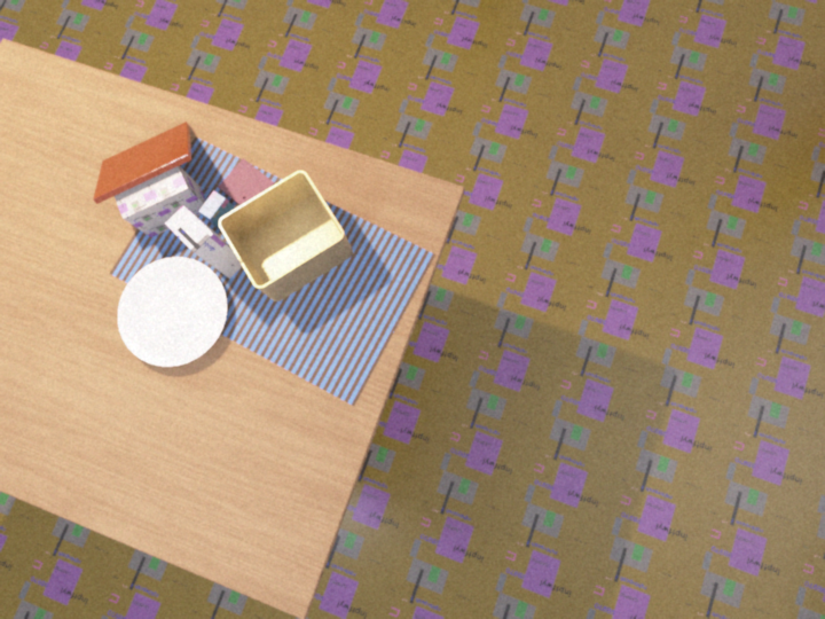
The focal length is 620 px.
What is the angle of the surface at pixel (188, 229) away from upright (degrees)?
Approximately 90 deg
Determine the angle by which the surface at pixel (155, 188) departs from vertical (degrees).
Approximately 90 deg
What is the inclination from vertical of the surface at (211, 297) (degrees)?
Approximately 65 deg
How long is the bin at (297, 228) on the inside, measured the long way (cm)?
Approximately 16.2 centimeters
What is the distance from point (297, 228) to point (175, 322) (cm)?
Approximately 27.1 centimeters
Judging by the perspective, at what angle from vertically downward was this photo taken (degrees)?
Approximately 12 deg
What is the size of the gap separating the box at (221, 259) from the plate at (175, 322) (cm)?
Approximately 1.1 centimeters
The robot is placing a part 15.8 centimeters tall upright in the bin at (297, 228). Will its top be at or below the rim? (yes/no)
No
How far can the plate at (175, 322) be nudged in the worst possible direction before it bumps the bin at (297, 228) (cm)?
Approximately 5.8 centimeters
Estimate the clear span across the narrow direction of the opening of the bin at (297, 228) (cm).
Approximately 13.6 centimeters
